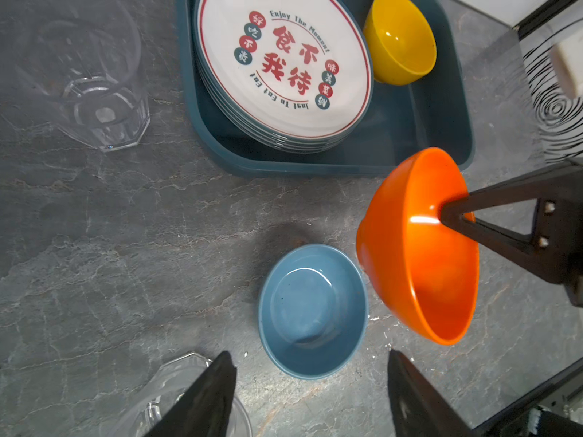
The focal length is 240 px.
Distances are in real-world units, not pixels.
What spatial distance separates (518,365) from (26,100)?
70.2 centimetres

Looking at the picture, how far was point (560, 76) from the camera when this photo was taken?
0.423ft

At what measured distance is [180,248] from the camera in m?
0.241

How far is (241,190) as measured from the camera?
27.0cm

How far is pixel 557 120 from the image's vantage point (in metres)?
0.537

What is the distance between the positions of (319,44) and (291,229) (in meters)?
0.214

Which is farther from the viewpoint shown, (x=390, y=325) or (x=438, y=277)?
(x=390, y=325)

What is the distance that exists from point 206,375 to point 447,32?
0.460m

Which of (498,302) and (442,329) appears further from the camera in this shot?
(498,302)

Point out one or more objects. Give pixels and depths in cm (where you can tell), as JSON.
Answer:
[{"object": "yellow bowl", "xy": [400, 41], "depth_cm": 34.9}, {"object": "dark teal bin", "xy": [305, 169]}]

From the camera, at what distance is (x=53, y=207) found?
216 mm

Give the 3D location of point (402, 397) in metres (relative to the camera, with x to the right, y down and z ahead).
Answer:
(0.036, 0.053, 0.074)

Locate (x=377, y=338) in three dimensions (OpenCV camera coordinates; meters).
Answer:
(0.110, 0.143, 0.299)

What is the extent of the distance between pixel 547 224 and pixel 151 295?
0.988 ft

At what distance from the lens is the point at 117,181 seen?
23.4 centimetres

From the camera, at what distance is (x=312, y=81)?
28.6 centimetres

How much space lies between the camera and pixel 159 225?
23.9cm

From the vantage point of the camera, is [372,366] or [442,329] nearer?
[442,329]
